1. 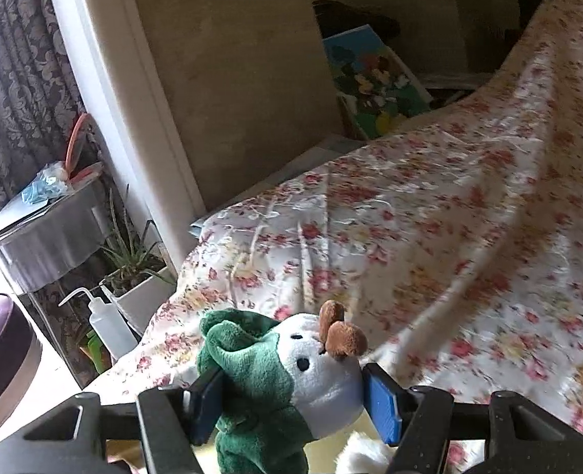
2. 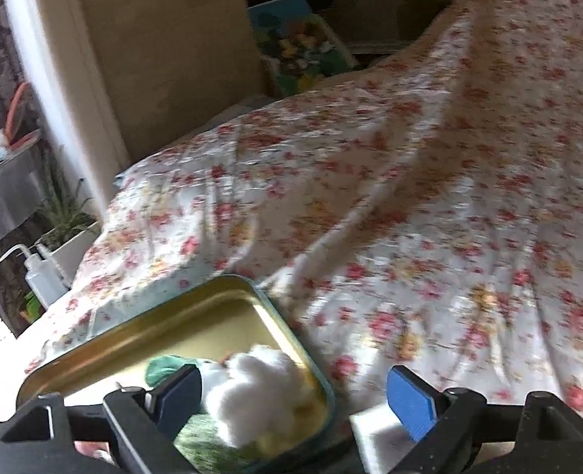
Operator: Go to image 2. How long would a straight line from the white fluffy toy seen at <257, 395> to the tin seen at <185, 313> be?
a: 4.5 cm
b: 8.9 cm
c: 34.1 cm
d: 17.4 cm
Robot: d
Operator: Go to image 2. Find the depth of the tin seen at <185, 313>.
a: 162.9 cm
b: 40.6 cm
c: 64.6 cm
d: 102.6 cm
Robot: b
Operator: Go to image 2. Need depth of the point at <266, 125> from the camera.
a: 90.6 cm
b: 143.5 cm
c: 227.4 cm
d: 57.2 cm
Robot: d
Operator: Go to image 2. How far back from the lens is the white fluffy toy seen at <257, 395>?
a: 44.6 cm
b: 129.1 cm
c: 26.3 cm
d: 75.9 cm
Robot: c
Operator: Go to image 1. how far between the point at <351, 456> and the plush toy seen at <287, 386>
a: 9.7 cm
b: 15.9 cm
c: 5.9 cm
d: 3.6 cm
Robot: b
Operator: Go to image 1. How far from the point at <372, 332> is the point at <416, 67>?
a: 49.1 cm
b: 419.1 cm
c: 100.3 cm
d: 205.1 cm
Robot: c
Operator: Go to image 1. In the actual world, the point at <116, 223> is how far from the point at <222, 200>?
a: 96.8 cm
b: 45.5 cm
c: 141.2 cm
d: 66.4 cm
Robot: b
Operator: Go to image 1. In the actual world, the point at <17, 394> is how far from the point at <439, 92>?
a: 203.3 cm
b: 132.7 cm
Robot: b
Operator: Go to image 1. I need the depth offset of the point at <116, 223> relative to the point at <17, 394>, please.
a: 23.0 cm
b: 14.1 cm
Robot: a
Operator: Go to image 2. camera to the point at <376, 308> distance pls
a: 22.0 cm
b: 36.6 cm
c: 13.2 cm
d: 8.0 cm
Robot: b
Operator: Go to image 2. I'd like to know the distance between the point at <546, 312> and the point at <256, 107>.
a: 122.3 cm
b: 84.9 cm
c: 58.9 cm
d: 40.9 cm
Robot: c
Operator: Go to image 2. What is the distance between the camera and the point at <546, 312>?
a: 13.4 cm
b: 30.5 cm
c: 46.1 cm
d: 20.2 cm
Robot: b
